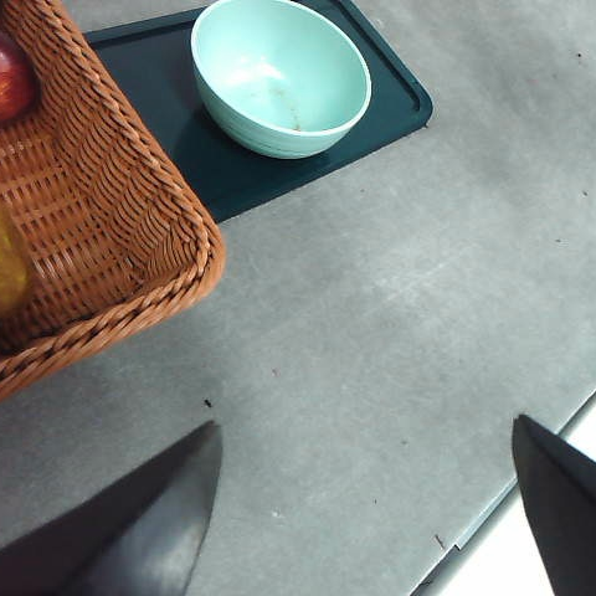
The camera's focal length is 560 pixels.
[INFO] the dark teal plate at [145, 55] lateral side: left
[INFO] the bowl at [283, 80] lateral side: left
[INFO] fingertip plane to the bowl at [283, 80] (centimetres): 36.2
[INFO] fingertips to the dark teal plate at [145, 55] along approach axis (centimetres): 33.7
